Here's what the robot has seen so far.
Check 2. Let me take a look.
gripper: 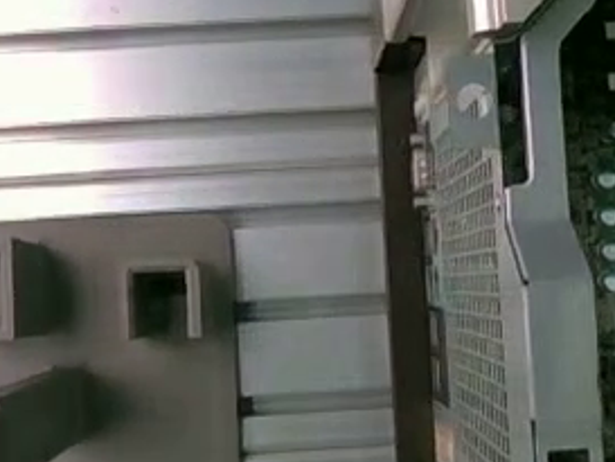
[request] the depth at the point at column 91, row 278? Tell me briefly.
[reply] Approximately 37.1 centimeters.
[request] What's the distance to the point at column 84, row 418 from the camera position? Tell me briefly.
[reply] It's roughly 36.6 centimeters from the lens.
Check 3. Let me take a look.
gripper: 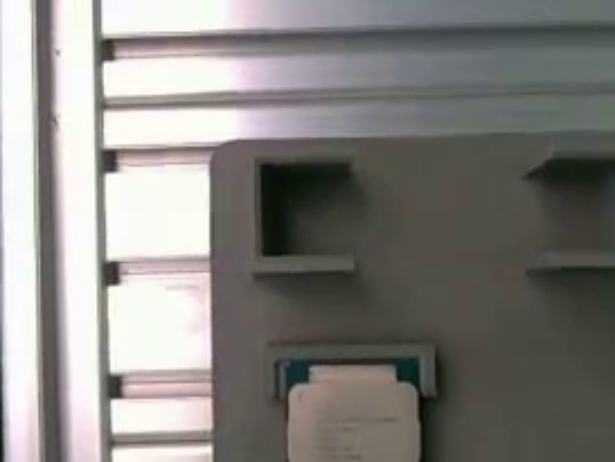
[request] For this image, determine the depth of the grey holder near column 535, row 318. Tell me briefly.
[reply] That's 30.8 centimeters.
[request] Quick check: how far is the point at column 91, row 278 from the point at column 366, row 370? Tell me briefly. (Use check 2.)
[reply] roughly 12.1 centimeters
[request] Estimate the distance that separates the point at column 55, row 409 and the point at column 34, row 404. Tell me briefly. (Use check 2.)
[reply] Looks like 2.5 centimeters.
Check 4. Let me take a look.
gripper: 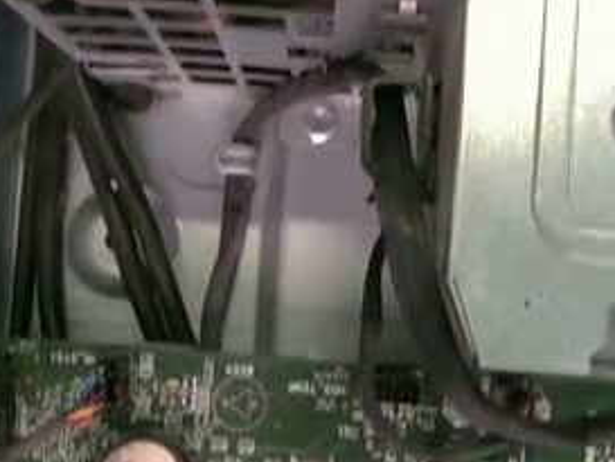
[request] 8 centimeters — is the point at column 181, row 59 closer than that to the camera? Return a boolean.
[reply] false
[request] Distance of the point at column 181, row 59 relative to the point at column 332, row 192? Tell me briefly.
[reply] 5.3 centimeters
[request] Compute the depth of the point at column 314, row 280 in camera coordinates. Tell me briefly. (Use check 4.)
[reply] Looks like 21.9 centimeters.
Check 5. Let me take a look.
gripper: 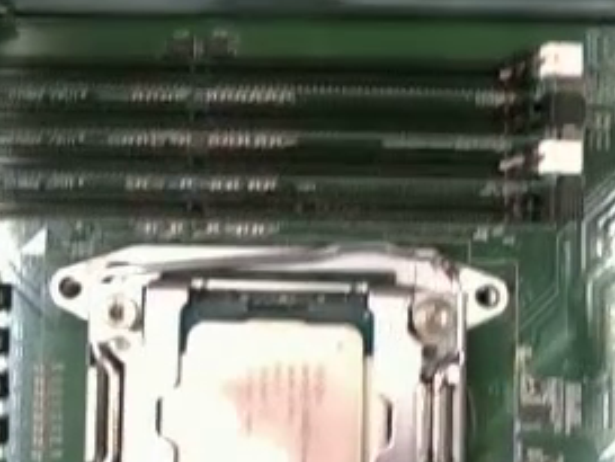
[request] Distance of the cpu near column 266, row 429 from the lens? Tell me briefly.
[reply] I'd say 19.2 centimeters.
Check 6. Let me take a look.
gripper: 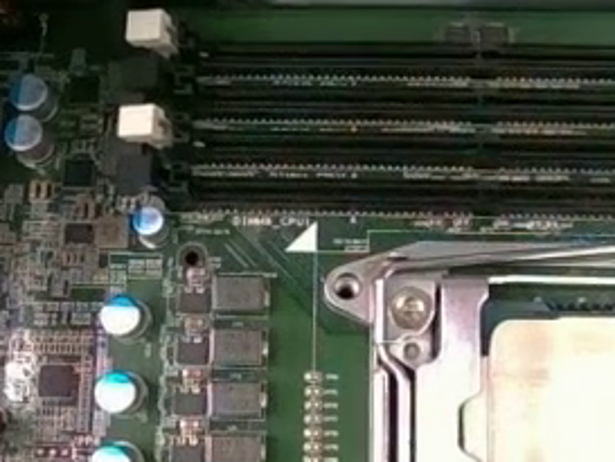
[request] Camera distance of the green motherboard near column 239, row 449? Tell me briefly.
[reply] Its depth is about 17.0 centimeters.
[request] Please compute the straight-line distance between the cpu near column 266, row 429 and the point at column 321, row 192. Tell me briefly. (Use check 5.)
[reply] About 5.4 centimeters.
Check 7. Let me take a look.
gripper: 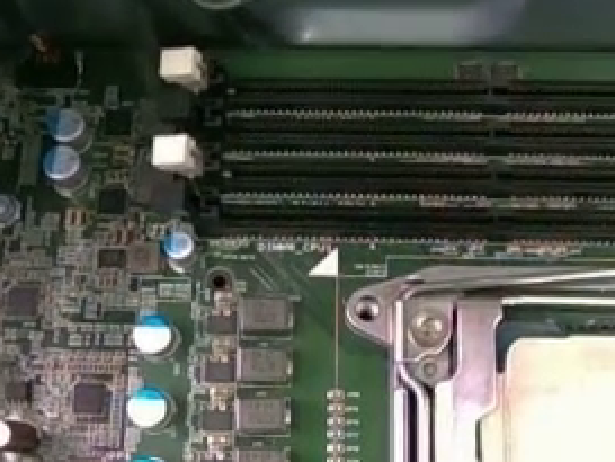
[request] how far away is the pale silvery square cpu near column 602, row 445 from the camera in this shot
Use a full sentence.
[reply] The pale silvery square cpu near column 602, row 445 sits about 17.5 centimeters away.
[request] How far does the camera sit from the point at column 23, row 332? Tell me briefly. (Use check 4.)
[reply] 21.4 centimeters or so.
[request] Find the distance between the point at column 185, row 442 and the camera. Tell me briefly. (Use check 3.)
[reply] It's about 31.2 centimeters away.
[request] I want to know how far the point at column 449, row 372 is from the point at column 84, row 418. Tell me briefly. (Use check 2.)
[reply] The distance is about 15.3 centimeters.
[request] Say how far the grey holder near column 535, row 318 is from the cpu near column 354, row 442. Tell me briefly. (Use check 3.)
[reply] That's roughly 7.6 centimeters.
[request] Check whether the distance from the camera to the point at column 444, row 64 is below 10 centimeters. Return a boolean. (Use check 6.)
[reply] false
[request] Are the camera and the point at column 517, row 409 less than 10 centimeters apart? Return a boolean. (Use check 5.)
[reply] false
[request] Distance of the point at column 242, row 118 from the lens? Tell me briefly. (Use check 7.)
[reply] It's about 20.2 centimeters away.
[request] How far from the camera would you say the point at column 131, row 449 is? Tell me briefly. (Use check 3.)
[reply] It's about 31.2 centimeters away.
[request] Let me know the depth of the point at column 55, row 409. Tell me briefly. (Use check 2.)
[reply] Roughly 32.2 centimeters from the viewpoint.
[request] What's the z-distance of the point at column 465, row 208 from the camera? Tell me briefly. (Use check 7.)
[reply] 19.7 centimeters from the camera.
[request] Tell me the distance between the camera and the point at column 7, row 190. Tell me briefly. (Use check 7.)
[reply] 20.2 centimeters.
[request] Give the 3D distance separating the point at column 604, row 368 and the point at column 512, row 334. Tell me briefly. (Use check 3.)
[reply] Looks like 3.4 centimeters.
